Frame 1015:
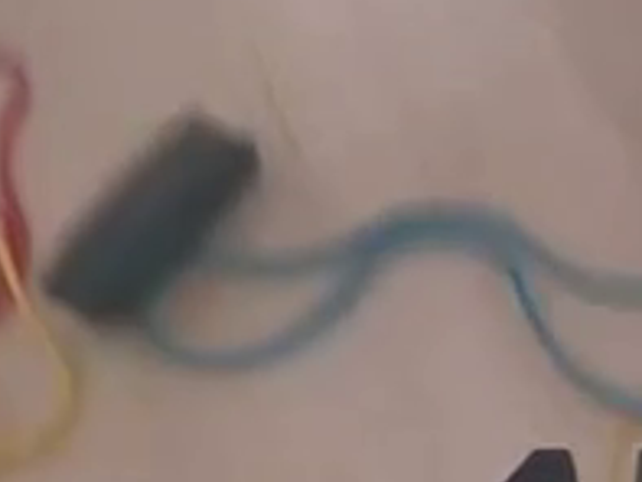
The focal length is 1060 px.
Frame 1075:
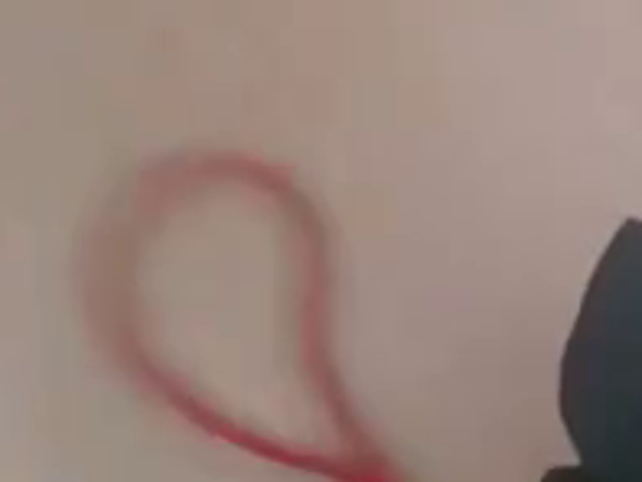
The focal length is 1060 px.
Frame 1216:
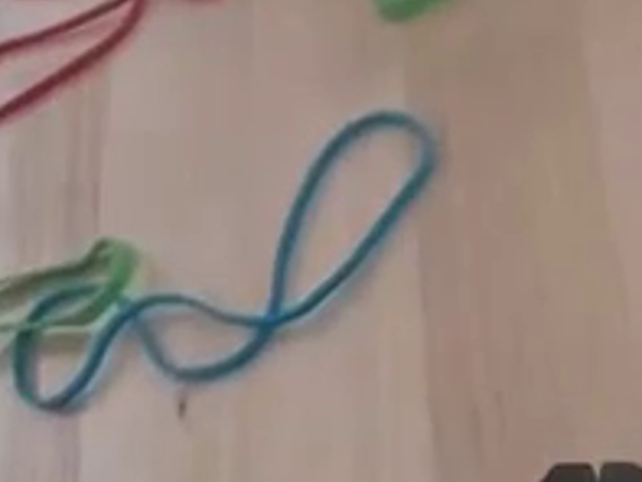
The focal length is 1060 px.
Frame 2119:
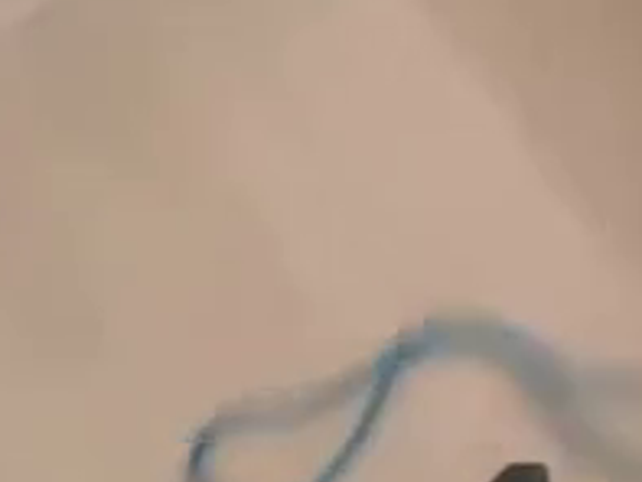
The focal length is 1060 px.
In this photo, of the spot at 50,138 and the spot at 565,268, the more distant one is the spot at 50,138.
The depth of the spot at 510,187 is 0.266 meters.
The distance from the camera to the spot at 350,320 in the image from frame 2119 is 0.270 meters.
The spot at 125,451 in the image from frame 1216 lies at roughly 0.263 meters from the camera.
